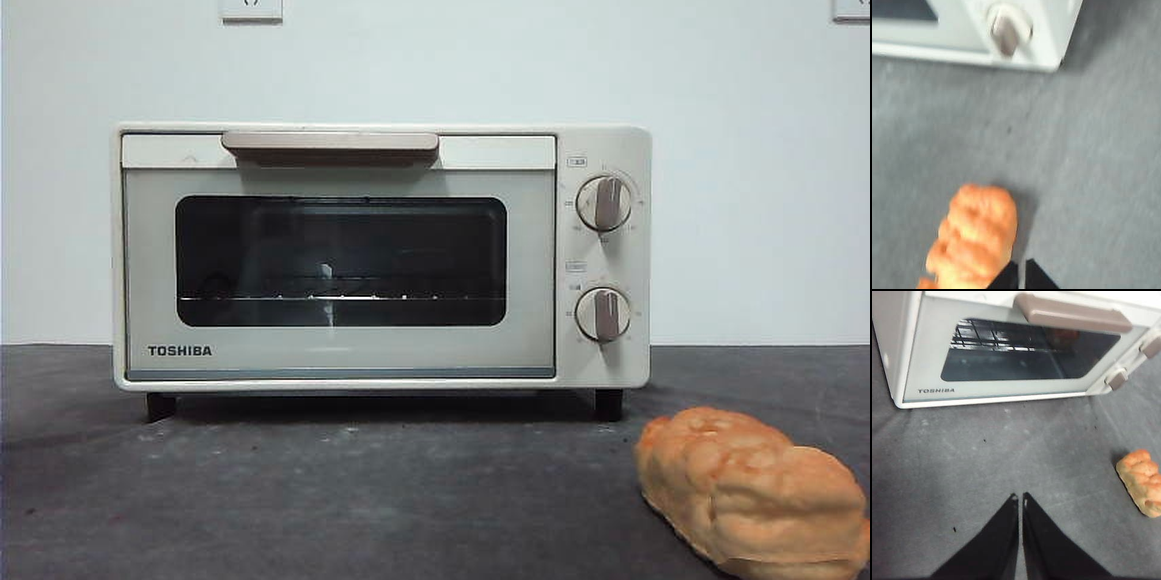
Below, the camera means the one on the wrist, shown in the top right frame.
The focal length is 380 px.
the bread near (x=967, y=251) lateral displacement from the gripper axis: 1.5 inches left
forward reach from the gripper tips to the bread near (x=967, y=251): 5.4 inches
